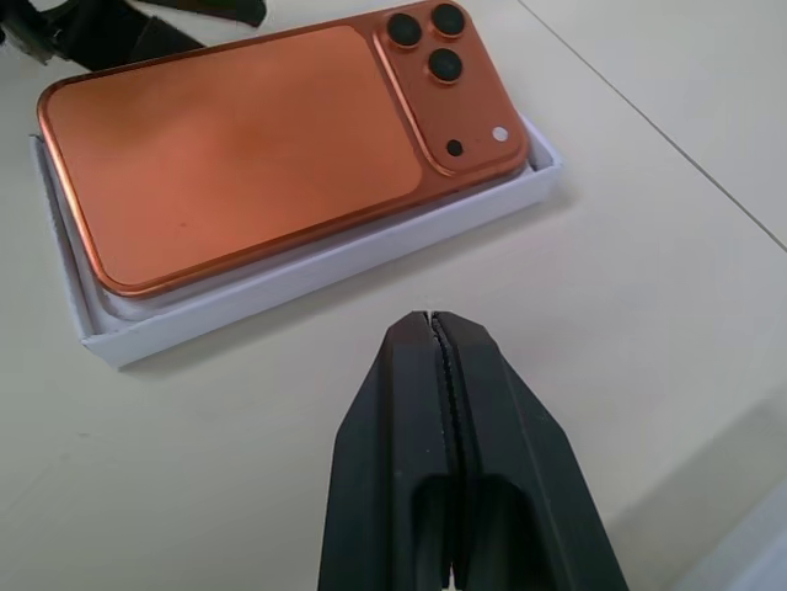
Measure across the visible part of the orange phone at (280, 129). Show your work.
Physical size ≈ 16.2 cm
Endpoints: (68, 201), (489, 60)
Size in the image = √((489 − 68)² + (201 − 60)²) = 444 px
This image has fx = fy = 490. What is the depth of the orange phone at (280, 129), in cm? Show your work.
Depth = focal length × physical size / size in the image = 490 × 16.2 / 444 = 17.9 cm
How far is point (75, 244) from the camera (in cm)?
16.2
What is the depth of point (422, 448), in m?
0.061
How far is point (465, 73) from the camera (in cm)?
19.3
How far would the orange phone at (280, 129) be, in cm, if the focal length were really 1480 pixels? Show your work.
Depth = focal length × physical size / size in the image = 1480 × 16.2 / 444 = 54.0 cm
